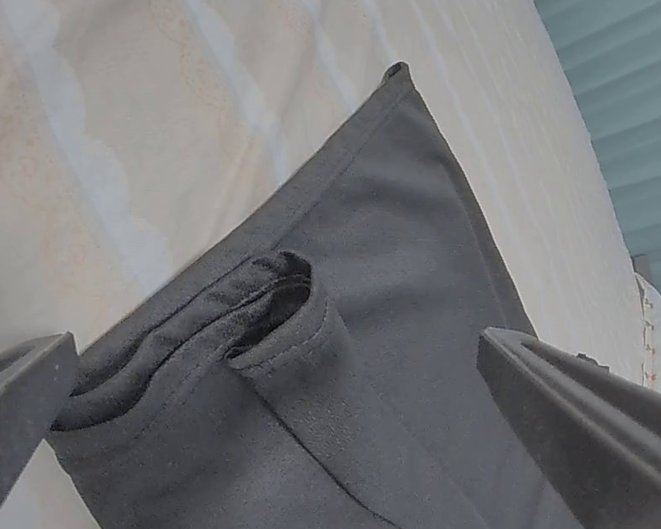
> Determine the distance from the surface at (392,325) to the surface at (29,90). Roughly is fine.
approx. 19 cm
> Give me the range from the camera to the surface at (585,159). Roughly is fine.
approx. 94 cm
> Does the camera see the surface at (208,223) at a greater distance than the surface at (537,141)? Write 1 for yes and 0 for no.
0
> From this vantage point, how far off is the surface at (106,211)? Roughly is fine.
approx. 12 cm
> How far back from the lens is the surface at (29,90)? Roughly is fine.
approx. 10 cm
> Distance of the surface at (203,466) from the lens? Roughly is fine.
approx. 14 cm
> Distance of the surface at (392,325) from the lens? Roughly is fine.
approx. 23 cm
